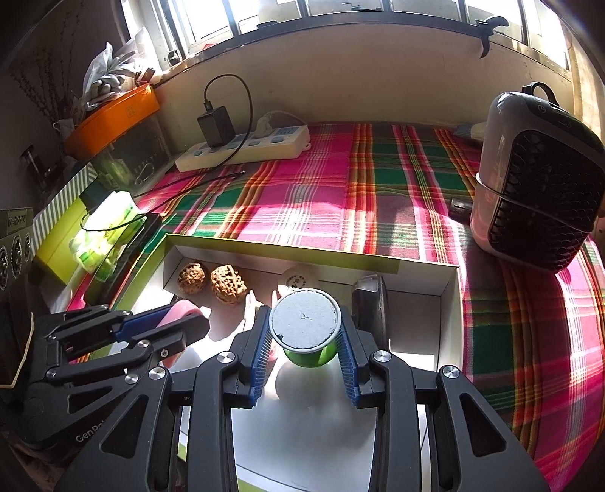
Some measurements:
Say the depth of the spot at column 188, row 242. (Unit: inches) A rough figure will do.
approx. 8 in

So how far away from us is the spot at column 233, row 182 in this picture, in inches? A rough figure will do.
approx. 12 in

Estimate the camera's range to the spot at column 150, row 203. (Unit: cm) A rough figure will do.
approx. 34 cm

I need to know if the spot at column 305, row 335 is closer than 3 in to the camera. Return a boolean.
false

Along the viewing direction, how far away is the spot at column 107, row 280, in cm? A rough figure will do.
approx. 23 cm

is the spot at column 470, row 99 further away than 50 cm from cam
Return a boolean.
false

